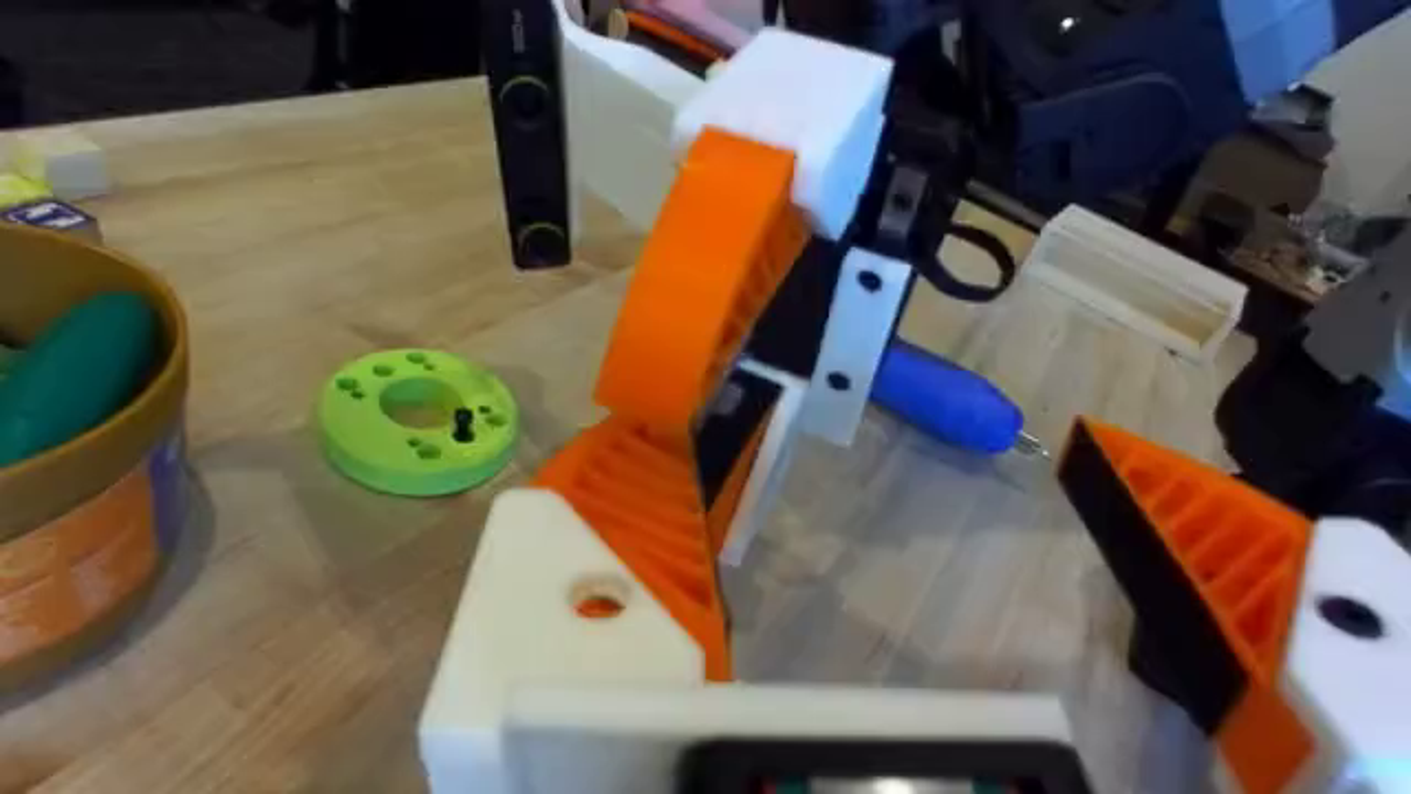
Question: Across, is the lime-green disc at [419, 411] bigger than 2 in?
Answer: yes

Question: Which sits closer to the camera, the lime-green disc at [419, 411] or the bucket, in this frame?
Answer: the bucket

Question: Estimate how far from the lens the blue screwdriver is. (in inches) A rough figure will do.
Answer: 19 in

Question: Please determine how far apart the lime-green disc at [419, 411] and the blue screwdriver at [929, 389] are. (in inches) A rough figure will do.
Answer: 12 in

